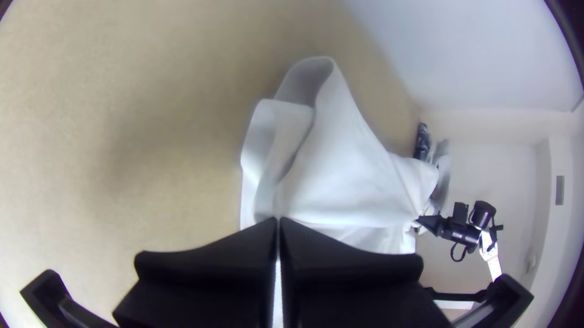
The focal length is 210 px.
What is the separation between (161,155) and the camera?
95 mm

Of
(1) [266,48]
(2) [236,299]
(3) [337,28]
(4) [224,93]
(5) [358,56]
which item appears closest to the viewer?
(2) [236,299]

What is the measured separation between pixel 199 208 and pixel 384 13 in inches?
24.27

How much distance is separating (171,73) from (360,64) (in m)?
0.263

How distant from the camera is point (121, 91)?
0.256 feet

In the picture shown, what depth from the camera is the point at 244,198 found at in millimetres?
127

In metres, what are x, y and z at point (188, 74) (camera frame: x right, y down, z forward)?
(-0.050, -0.053, 0.103)

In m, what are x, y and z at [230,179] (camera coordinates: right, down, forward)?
(-0.028, 0.007, 0.124)

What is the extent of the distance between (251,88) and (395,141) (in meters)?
0.352

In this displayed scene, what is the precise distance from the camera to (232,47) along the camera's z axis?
4.77 inches

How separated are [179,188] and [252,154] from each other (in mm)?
48

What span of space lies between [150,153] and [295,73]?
4.89 inches

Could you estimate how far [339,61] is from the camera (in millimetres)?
217

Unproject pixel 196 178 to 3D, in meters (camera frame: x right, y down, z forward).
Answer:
(-0.044, 0.006, 0.110)

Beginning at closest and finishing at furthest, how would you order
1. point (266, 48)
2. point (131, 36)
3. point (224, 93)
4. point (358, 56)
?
point (131, 36), point (224, 93), point (266, 48), point (358, 56)

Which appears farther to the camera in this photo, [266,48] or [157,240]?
[266,48]

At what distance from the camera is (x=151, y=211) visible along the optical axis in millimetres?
91

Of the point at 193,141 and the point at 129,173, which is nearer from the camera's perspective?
the point at 129,173

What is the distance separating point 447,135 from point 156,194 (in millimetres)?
1307

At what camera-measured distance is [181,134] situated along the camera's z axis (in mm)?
103

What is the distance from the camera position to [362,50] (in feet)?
0.899

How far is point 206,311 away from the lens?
0.118 feet

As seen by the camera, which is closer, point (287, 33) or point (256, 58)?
point (256, 58)
